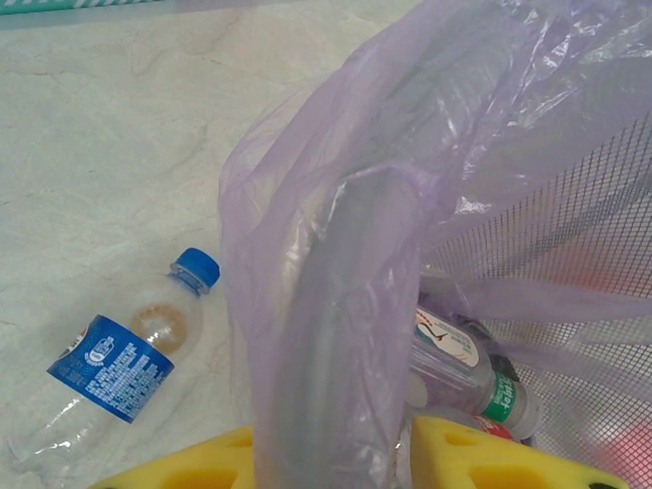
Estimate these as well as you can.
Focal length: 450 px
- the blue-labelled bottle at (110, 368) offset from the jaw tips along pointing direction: 131 millimetres
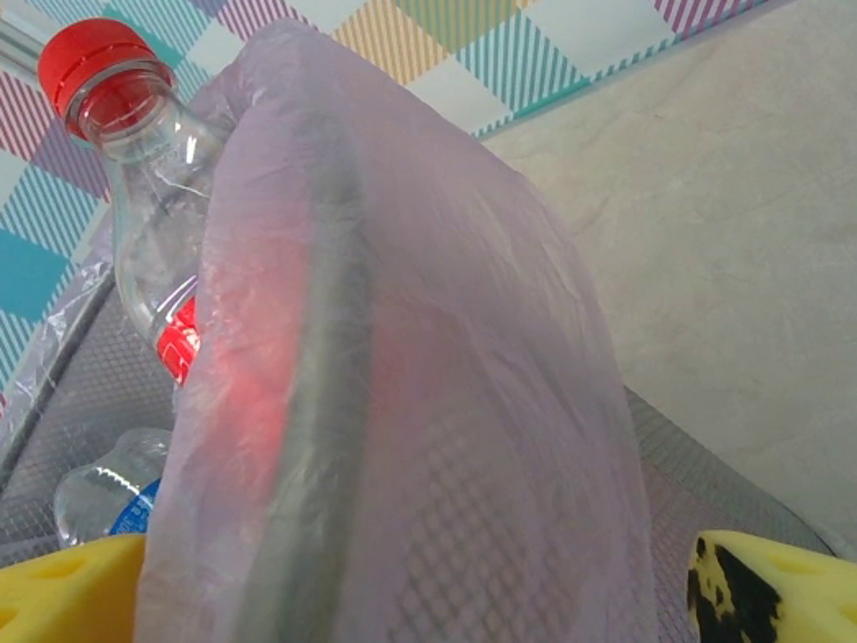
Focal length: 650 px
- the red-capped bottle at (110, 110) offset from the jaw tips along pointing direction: 90 millimetres
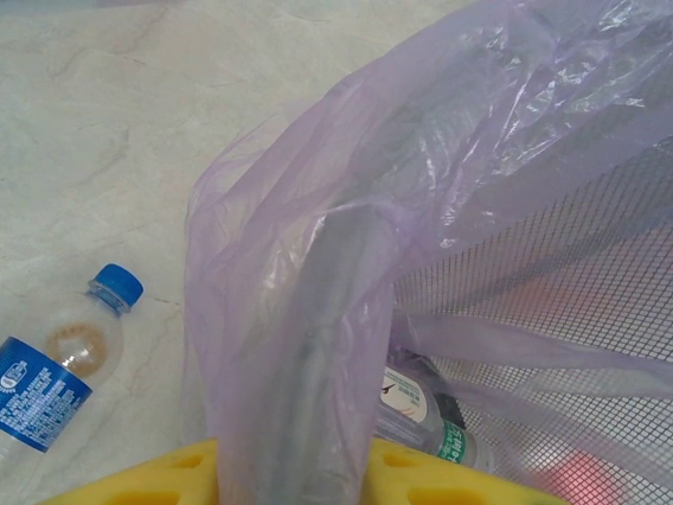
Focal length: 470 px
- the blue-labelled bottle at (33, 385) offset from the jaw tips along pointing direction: 130 millimetres
